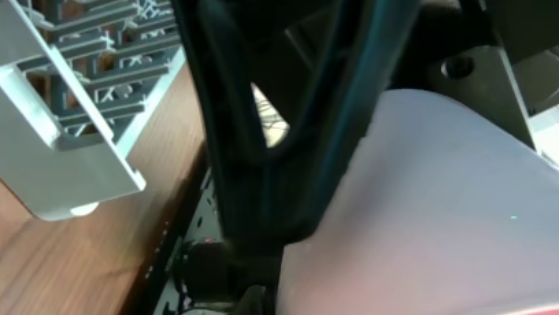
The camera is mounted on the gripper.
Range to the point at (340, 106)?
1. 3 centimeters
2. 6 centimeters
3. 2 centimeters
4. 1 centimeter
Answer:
2. 6 centimeters
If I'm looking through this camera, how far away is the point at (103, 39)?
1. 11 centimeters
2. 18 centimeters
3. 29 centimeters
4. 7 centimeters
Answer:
3. 29 centimeters
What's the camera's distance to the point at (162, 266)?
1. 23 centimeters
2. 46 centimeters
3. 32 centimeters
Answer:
2. 46 centimeters
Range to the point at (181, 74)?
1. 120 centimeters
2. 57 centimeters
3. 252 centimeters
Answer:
2. 57 centimeters
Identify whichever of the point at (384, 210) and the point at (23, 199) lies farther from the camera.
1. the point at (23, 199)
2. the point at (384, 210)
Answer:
1. the point at (23, 199)
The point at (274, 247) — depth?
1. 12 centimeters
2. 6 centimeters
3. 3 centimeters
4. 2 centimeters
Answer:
2. 6 centimeters
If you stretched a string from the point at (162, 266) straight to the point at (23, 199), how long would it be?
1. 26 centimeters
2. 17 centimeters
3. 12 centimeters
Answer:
2. 17 centimeters
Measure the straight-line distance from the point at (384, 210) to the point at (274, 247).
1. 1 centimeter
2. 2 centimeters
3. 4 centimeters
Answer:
2. 2 centimeters
